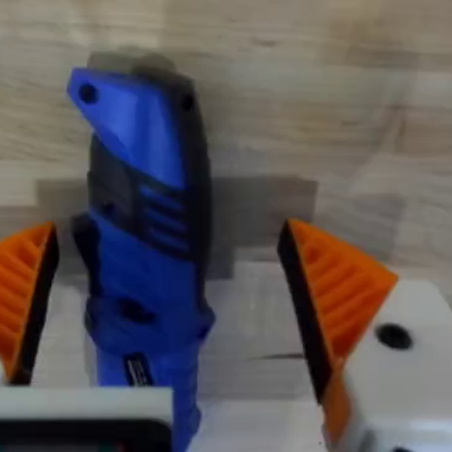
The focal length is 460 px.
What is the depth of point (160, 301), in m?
0.18
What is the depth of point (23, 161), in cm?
19.4
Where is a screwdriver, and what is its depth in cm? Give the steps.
Pixel: (137, 239)
Edges: (80, 255), (209, 250)
Size in pixels = sqrt((209 - 80)^2 + (255 - 250)^2) = 129 px
True size: about 5.1 cm
Distance from the camera = focal length * true size / size in pixels = 460 * 5.1 / 129 = 18.2 cm
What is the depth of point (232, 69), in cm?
18.3
